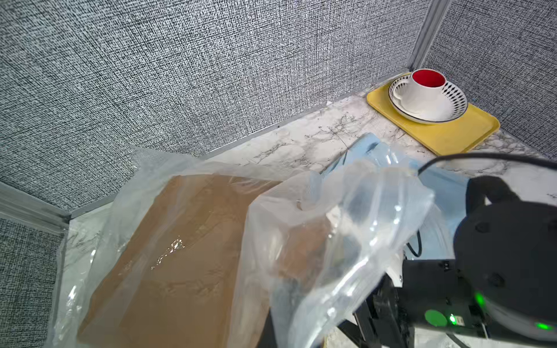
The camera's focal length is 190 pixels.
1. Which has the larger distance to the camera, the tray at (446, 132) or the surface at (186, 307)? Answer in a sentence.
Of the tray at (446, 132) and the surface at (186, 307), the one farther from the camera is the tray at (446, 132).
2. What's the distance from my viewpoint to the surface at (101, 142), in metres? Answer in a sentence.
In camera coordinates, the surface at (101, 142) has a depth of 0.443 metres.
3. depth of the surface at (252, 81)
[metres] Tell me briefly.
The depth of the surface at (252, 81) is 0.509 metres.
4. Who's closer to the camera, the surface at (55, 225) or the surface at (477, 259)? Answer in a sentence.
Of the surface at (55, 225) and the surface at (477, 259), the one in front from the camera's view is the surface at (477, 259).
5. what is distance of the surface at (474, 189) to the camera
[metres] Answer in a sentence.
In this image, the depth of the surface at (474, 189) is roughly 0.150 metres.
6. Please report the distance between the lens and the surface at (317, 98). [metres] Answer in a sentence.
The surface at (317, 98) has a depth from the camera of 0.636 metres.
